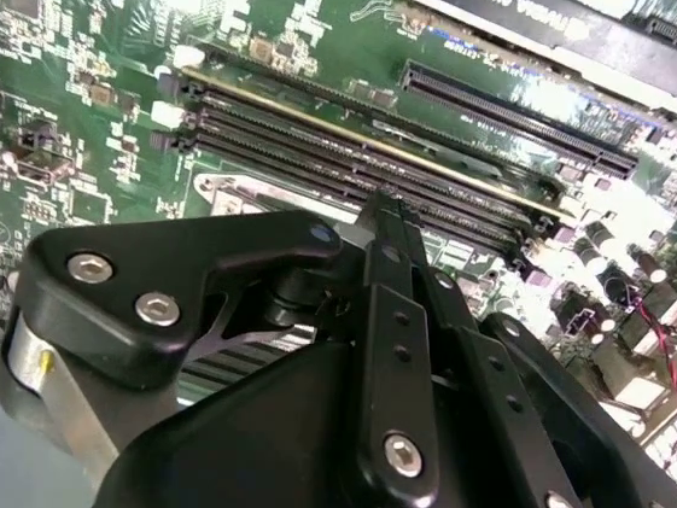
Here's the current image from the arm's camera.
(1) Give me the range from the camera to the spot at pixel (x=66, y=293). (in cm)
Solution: 6.8 centimetres.
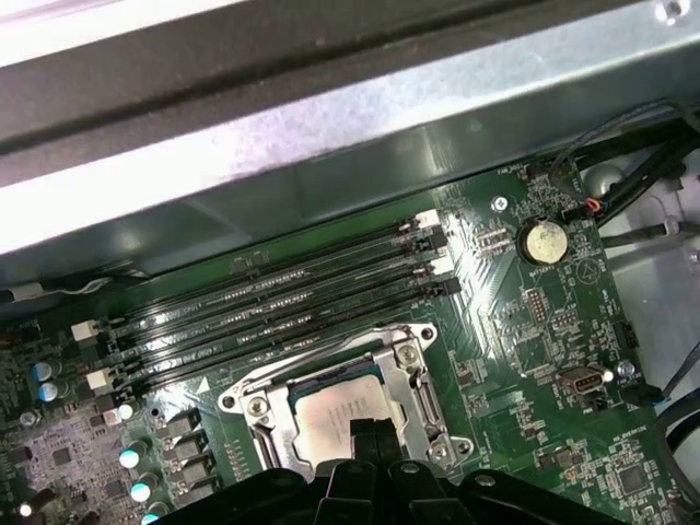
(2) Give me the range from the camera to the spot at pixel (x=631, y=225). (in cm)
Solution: 22.8 centimetres.
